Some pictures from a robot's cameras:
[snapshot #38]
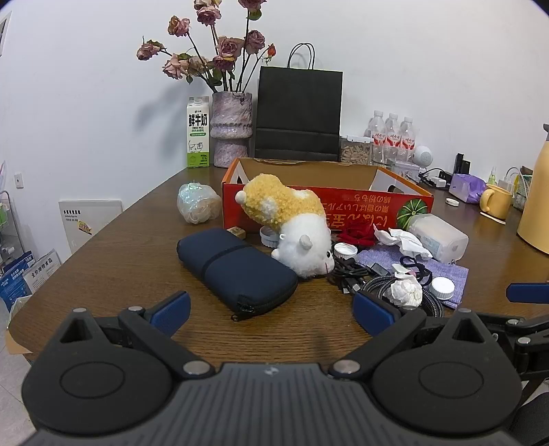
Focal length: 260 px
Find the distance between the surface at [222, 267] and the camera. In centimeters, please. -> Roughly 23.9 cm.
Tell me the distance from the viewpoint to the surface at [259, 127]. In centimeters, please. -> Roughly 73.5 cm.
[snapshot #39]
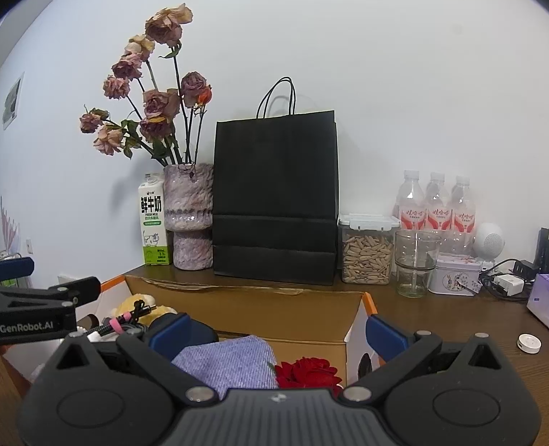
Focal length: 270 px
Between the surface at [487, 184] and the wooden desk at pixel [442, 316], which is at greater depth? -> The surface at [487, 184].
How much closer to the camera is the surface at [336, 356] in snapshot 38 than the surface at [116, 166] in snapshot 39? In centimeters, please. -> 59.0 cm.
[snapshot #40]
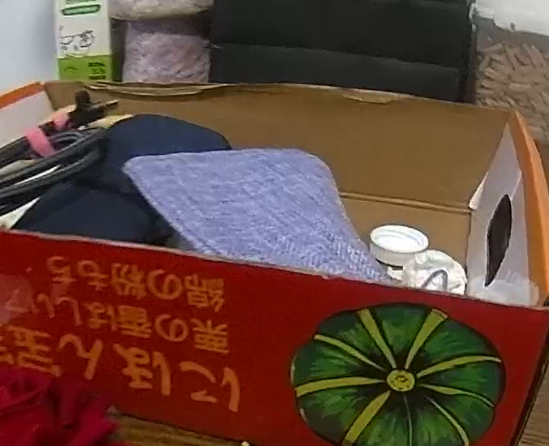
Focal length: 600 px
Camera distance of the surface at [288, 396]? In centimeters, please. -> Roughly 17.5 cm.
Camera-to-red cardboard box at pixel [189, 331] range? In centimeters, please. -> Roughly 17.5 cm.
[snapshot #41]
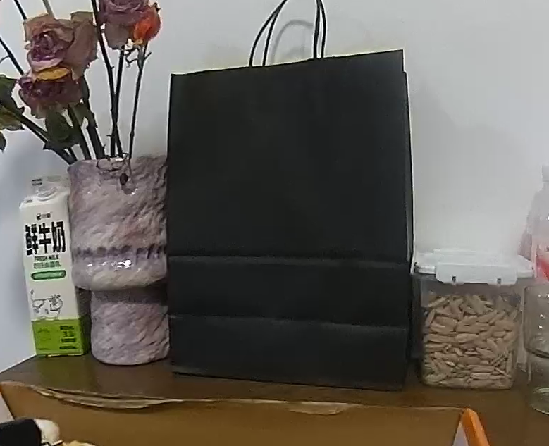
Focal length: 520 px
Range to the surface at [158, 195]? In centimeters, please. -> Roughly 58.8 cm.
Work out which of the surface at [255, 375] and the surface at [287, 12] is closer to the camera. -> The surface at [255, 375].
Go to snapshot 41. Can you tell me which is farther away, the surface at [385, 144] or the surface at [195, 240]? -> The surface at [195, 240].
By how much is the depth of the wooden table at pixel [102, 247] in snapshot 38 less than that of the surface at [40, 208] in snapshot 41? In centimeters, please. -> 32.2 cm.
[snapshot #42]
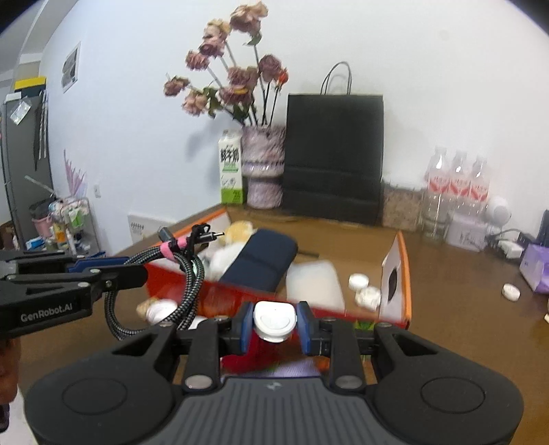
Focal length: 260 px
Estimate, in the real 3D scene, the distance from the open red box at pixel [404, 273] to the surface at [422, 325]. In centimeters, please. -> Roughly 8.6 cm.
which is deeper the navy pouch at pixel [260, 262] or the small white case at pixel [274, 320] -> The navy pouch.
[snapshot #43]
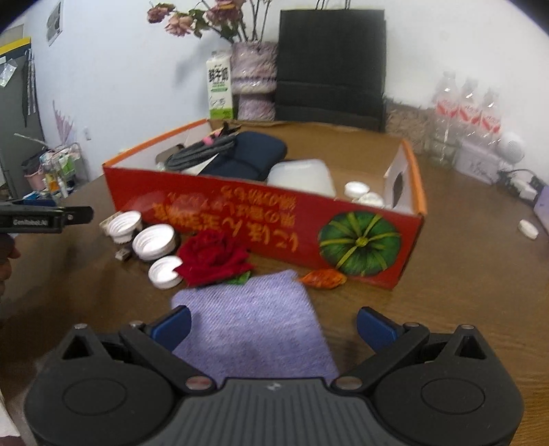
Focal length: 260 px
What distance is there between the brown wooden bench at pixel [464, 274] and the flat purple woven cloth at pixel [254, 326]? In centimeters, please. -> Roughly 20.5 cm.
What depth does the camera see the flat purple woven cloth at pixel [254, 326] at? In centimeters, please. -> Roughly 16.6 cm.
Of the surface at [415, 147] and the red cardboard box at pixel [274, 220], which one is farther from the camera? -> The surface at [415, 147].
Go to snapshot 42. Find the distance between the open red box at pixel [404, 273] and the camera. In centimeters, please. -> Roughly 27.1 cm.
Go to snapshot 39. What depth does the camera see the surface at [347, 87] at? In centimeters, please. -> Roughly 54.4 cm.
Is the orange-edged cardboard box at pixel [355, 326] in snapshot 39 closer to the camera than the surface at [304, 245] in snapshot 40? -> No.
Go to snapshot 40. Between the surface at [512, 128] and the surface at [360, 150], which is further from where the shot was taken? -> The surface at [360, 150].
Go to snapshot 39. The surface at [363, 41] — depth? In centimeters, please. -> Roughly 51.0 cm.
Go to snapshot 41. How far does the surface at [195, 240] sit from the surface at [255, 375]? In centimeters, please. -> Roughly 15.5 cm.
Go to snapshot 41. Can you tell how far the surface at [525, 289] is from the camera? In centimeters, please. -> Roughly 45.9 cm.
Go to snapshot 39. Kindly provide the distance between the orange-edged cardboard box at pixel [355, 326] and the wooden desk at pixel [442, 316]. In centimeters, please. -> Roughly 18.2 cm.
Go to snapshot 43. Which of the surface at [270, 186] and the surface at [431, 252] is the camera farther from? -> The surface at [431, 252].
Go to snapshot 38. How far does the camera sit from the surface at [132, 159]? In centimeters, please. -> Roughly 88.4 cm.
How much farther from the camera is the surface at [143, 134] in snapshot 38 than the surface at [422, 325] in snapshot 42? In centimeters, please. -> 55.5 cm.
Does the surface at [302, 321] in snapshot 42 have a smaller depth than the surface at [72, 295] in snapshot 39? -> Yes.
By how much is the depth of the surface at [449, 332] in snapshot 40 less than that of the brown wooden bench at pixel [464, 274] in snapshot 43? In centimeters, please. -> 5.2 cm.
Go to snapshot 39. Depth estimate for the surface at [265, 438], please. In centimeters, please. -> Roughly 3.8 cm.
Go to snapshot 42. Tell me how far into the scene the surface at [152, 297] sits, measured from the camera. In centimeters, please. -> Roughly 33.3 cm.
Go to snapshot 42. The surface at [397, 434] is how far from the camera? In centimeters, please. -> Roughly 3.6 cm.
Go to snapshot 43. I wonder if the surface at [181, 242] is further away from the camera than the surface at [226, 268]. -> Yes.
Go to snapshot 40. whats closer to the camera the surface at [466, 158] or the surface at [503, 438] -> The surface at [503, 438].
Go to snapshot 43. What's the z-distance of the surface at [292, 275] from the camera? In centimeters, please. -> Roughly 19.8 cm.
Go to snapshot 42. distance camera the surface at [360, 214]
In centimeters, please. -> Roughly 61.5 cm.
